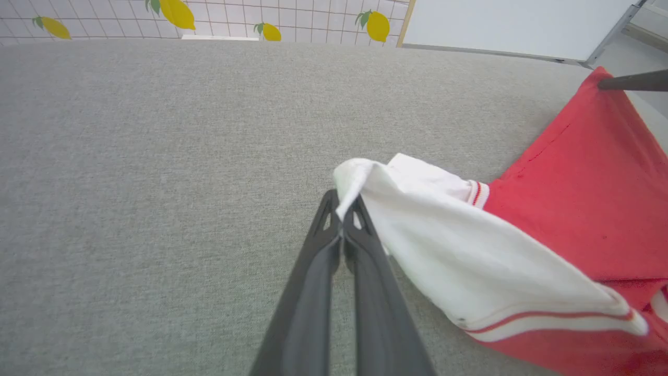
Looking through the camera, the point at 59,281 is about 13.2 cm away.
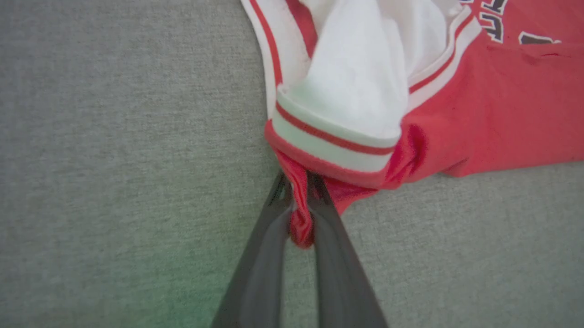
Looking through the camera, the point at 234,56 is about 11.0 cm away.
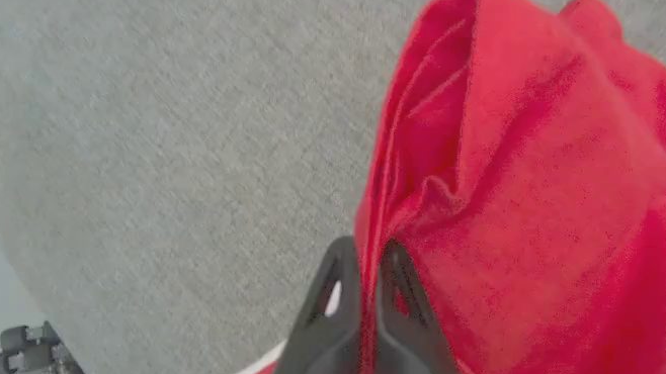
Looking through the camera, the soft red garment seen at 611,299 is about 11.2 cm away.
